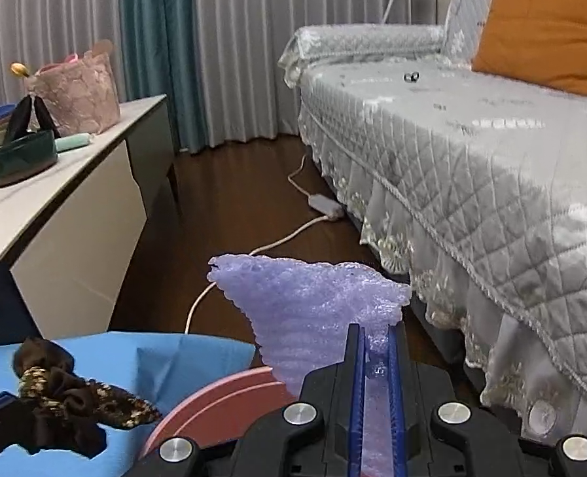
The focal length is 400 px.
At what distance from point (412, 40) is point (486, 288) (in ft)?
4.862

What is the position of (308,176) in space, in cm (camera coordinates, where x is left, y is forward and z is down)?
(-5.7, 158.7, -24.3)

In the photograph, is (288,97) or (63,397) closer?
(63,397)

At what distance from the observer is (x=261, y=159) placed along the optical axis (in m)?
1.900

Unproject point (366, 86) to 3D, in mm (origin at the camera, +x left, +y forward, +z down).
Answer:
(-173, 949, -383)

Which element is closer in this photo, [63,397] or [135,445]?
[63,397]

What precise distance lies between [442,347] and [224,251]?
698 mm

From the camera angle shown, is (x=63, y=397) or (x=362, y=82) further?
(x=362, y=82)

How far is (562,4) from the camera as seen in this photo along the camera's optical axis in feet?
2.524

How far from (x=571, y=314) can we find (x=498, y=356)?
0.135m

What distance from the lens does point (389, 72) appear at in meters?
1.164

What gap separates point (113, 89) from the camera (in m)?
0.870

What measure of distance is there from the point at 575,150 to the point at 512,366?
270 mm

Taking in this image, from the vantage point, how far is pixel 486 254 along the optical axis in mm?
406

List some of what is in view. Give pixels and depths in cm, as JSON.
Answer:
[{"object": "long sofa", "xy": [506, 177], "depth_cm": 36.7}, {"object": "white-topped cabinet", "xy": [42, 216], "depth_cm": 43.3}, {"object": "floor", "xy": [245, 197], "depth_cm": 148.0}]

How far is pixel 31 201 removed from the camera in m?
0.465

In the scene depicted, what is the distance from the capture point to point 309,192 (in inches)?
56.94

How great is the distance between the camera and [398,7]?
1.824m
